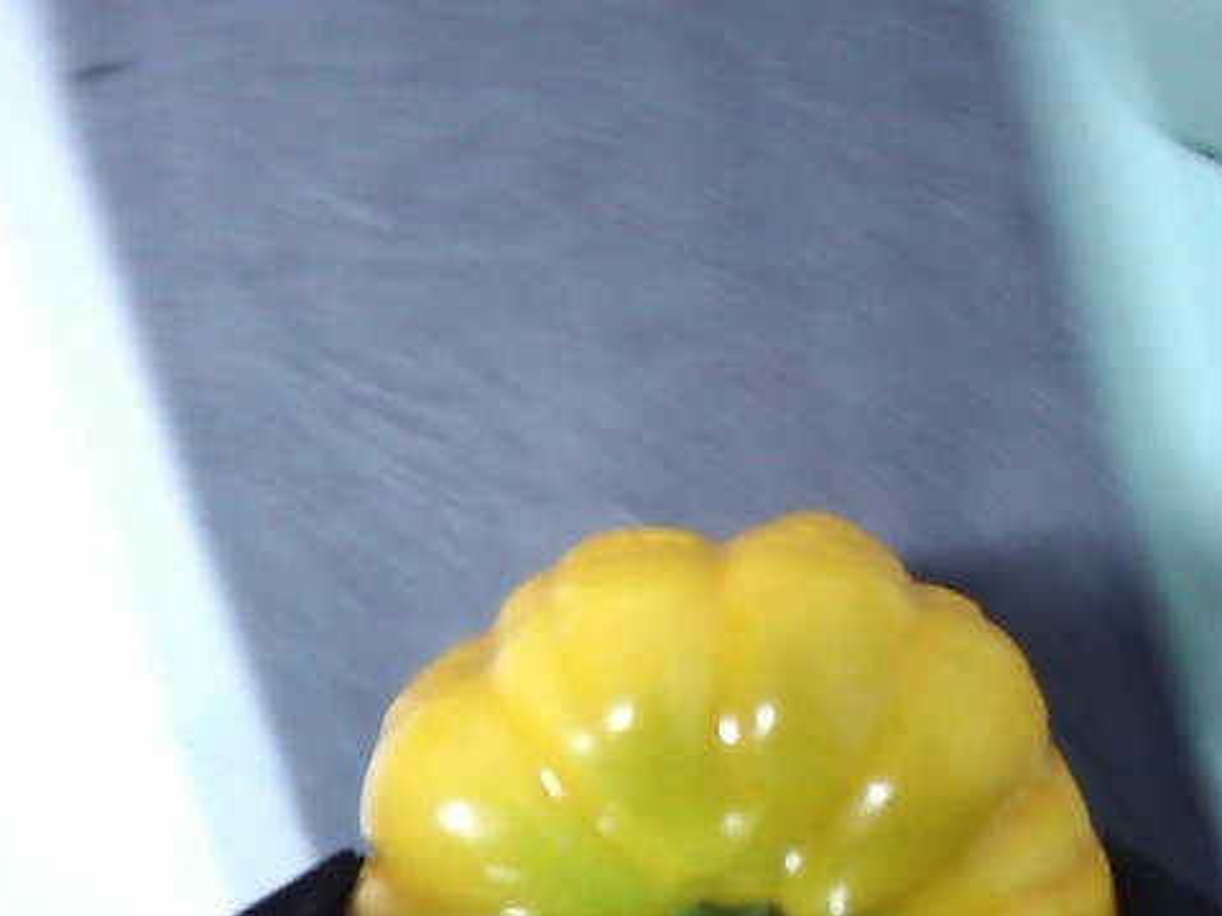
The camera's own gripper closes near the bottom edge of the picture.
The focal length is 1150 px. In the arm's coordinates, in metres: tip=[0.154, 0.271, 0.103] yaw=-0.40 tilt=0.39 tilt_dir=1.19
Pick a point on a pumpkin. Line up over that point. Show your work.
Pumpkin: at (733, 871)
Spot straight below the gripper: (733, 884)
Gap right in the picture ≈ 0.000 m
Gap up in the picture ≈ 0.008 m
Picture right, in the arm's axes = (cos(yaw), sin(yaw)) = (cos(-0.40), sin(-0.40)) = (0.921, -0.389)
Picture up, in the arm's axes = (-sin(yaw), cos(yaw)) = (0.389, 0.921)
Move = gap right * picture right + gap up * picture up = 0.000 * (0.921, -0.389) + 0.008 * (0.389, 0.921) = (0.003, 0.007) m
Target = tip + move = (0.154, 0.271) + (0.003, 0.007) = (0.157, 0.278) m
Length of the move = sqrt(0.003^2 + 0.007^2) = 0.008 m
Lined up already (within 0.02 m)? 0.008 < 0.02, so yes
